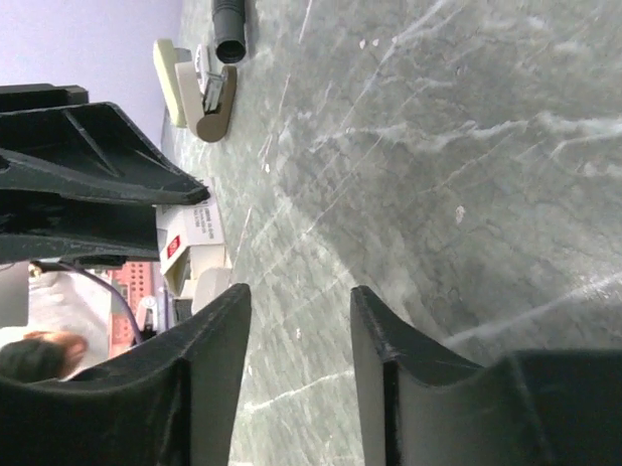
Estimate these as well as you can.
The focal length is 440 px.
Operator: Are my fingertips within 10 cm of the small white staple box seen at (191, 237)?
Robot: yep
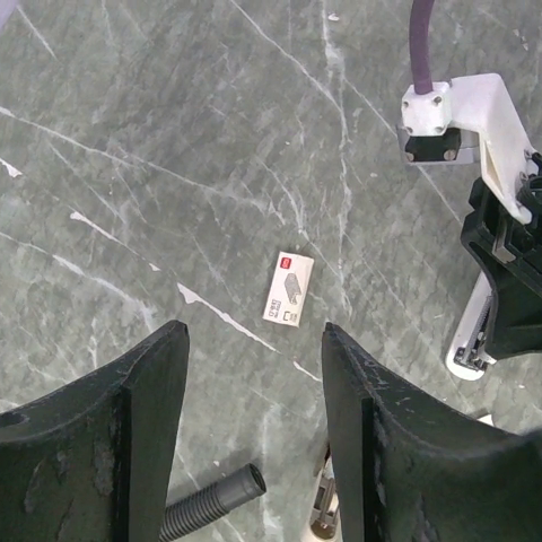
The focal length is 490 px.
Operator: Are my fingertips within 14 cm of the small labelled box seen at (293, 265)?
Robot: nope
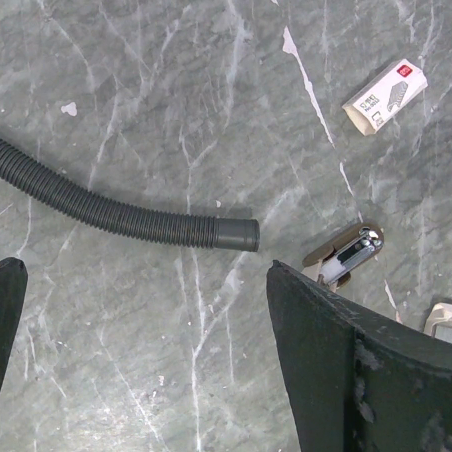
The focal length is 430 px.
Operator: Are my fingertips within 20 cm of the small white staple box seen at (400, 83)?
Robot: nope
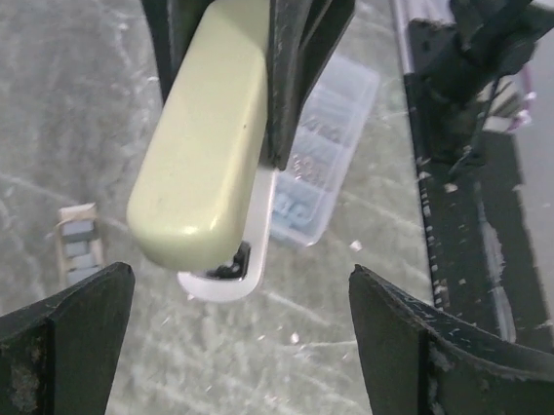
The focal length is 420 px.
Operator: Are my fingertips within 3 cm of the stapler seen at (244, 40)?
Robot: nope
